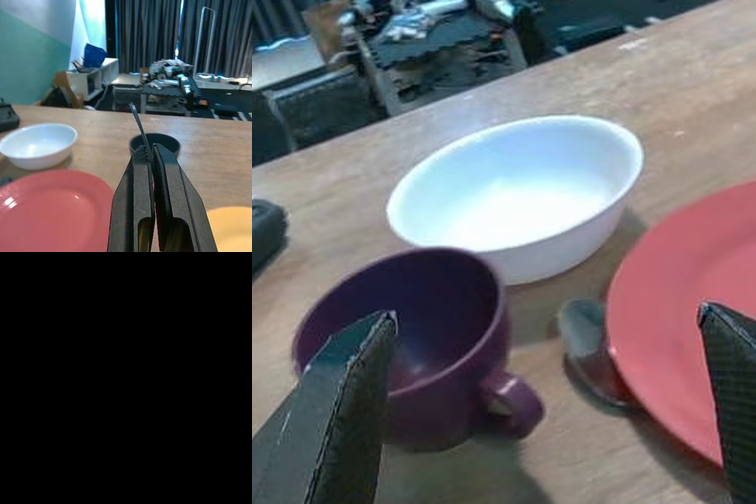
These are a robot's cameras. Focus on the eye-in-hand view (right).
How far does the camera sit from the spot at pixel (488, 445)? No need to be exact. 28 cm
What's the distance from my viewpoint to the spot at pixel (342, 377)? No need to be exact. 8 cm
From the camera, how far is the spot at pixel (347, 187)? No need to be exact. 56 cm
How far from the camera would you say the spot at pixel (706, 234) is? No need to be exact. 35 cm
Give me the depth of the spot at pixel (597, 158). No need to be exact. 41 cm
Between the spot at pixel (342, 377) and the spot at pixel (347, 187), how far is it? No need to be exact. 50 cm
